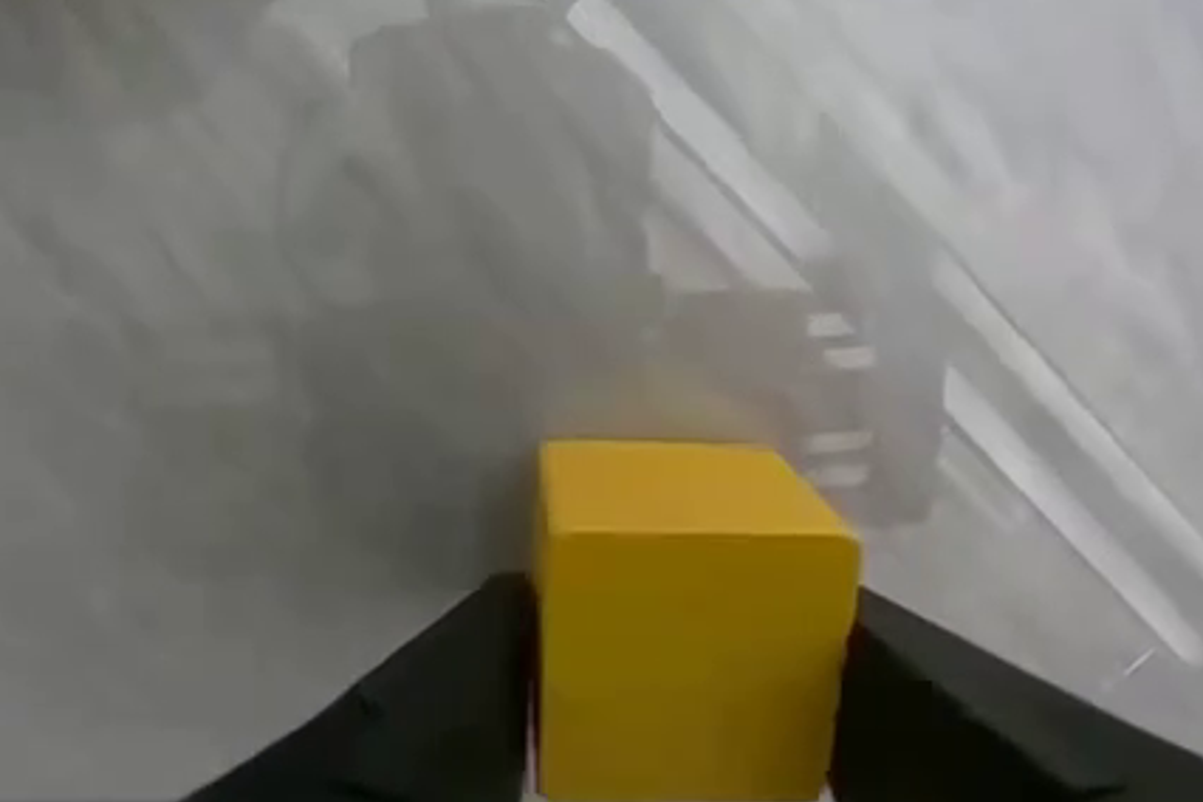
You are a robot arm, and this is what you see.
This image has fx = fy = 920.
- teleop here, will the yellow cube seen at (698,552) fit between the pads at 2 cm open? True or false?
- false
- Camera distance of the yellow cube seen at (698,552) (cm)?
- Around 8.4 cm.
